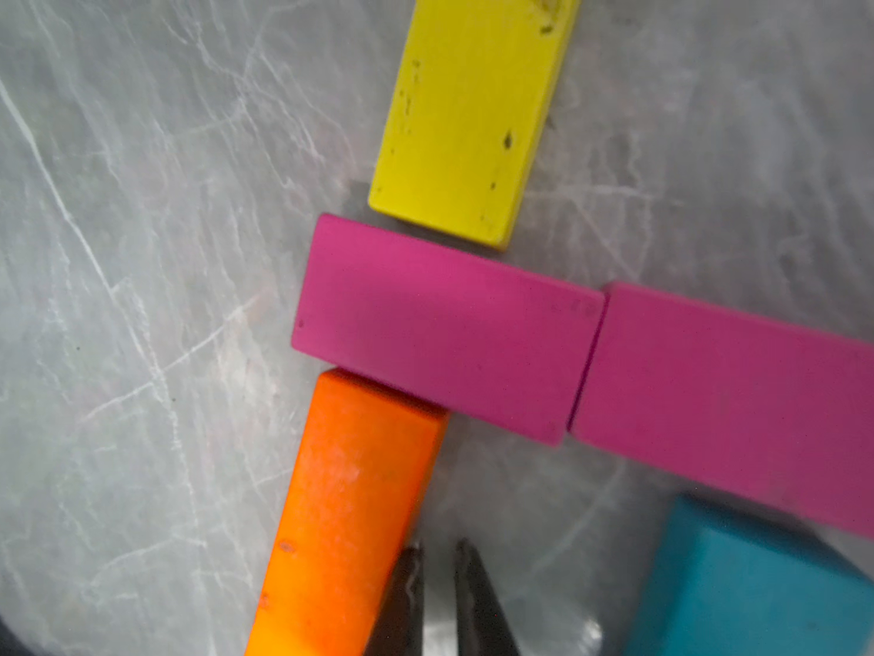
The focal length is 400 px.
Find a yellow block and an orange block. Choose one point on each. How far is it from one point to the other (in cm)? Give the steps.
Yellow block: pixel (470, 116), depth ≈ 7.4 cm
Orange block: pixel (347, 536), depth ≈ 8.7 cm
Gap in the image plane ≈ 8.3 cm
Depth gap = 8.7 - 7.4 = 1.3 cm
Distance = √(gap in the image plane² + depth gap²) = √(8.3² + 1.3²) = 8.4 cm
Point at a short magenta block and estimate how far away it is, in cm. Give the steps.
Location: (444, 330)
Edge pixels: (302, 288), (583, 370)
Apparent size = √((583 - 302)² + (370 - 288)²) = 293 px
True size ≈ 5.8 cm
Distance = focal length · true size / apparent size = 400 · 5.8 / 293 = 7.9 cm
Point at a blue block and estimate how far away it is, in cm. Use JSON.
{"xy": [743, 610], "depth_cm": 7.0}
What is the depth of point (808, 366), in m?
0.06
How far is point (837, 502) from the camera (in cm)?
6.4
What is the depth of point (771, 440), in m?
0.07
